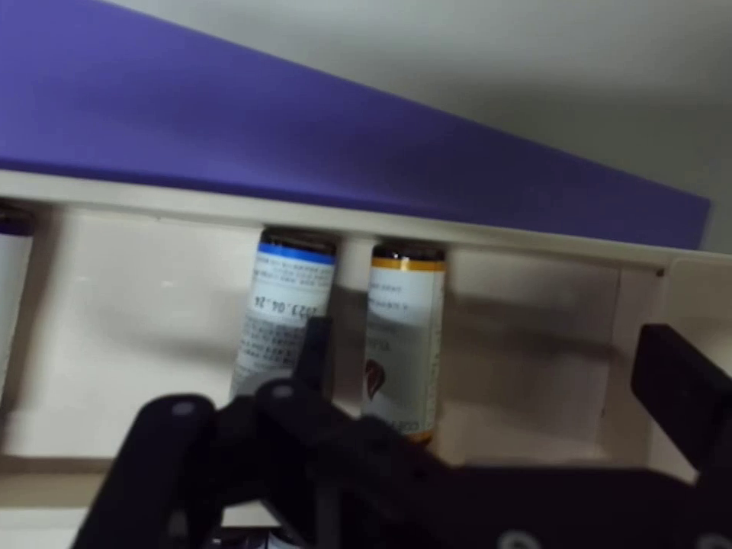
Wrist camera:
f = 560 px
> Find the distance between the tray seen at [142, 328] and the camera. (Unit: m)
0.176 m.
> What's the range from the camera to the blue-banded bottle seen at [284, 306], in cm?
16.0 cm.
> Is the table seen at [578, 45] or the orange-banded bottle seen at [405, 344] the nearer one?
The orange-banded bottle.
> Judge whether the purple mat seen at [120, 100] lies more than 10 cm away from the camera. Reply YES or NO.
YES.
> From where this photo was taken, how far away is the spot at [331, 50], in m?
0.184 m.
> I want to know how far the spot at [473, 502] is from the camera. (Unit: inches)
3.0 in.
